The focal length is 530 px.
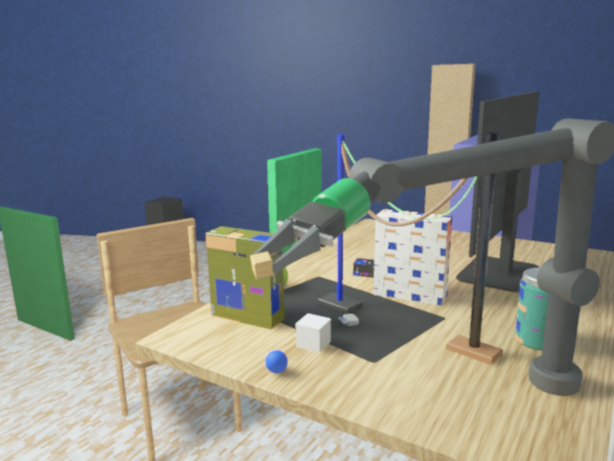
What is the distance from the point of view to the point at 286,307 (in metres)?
1.27

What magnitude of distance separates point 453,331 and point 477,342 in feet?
0.34

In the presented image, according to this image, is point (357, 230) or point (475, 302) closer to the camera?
point (475, 302)

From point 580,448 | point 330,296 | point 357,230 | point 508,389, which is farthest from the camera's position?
point 357,230

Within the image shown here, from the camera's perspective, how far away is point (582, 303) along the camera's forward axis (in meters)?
0.88

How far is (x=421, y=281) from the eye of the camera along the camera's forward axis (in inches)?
50.31

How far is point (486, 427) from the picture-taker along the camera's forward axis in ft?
2.76

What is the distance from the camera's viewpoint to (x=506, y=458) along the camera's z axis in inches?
30.50

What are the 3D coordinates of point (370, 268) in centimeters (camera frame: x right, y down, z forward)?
(17.1, 10.2, 144.3)

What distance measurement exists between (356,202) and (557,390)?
491 mm

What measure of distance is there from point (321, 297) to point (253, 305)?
0.23 m

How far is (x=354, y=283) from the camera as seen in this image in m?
1.41

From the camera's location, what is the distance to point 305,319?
1.09 meters

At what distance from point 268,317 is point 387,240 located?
0.35 m

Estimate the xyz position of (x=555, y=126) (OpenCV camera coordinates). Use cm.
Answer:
(38.6, -16.2, 84.9)

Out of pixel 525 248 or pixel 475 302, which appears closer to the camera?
pixel 475 302

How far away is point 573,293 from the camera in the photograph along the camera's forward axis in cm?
86.6
